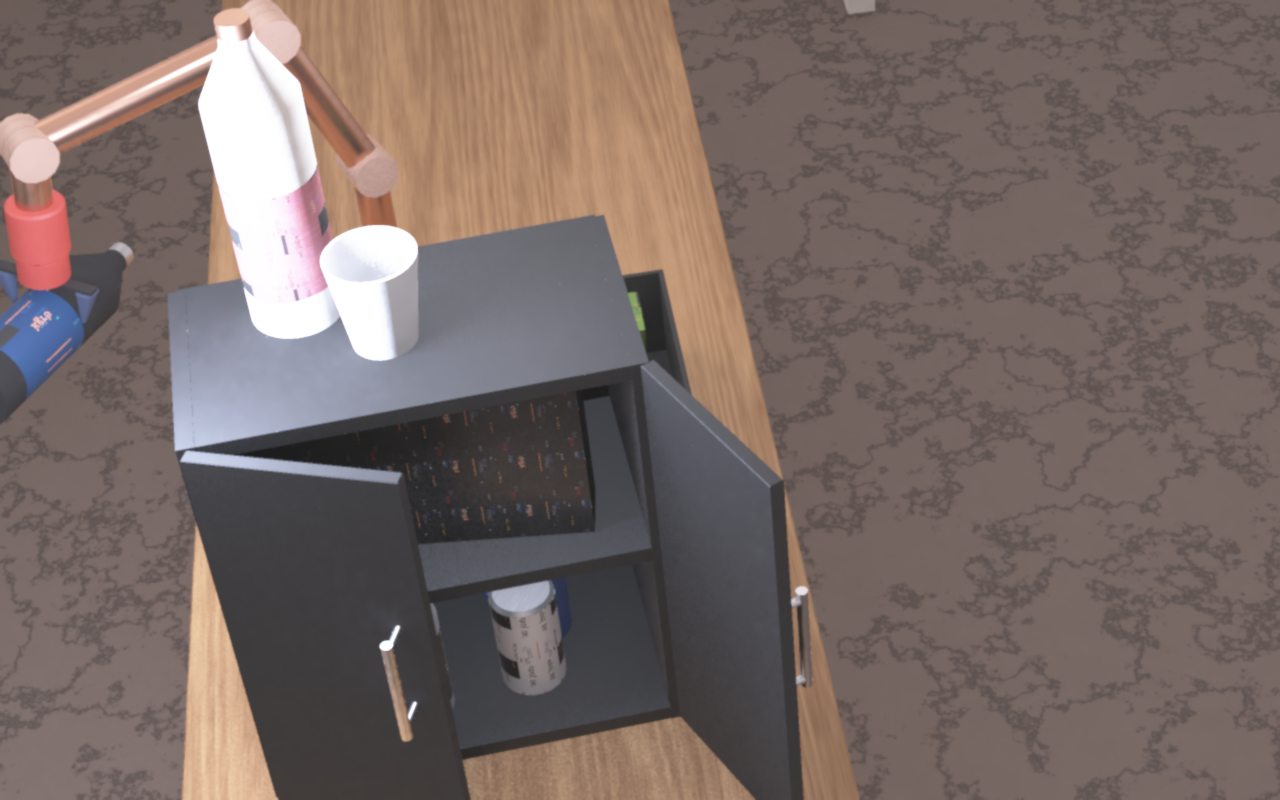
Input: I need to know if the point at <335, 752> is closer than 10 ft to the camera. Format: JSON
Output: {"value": true}
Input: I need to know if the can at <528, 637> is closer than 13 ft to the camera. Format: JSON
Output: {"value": true}
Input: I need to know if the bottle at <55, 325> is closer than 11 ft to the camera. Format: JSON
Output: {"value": true}
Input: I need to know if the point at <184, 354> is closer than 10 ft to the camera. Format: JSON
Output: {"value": true}
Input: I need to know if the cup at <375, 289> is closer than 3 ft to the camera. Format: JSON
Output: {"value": false}
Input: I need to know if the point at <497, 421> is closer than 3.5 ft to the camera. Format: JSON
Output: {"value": false}
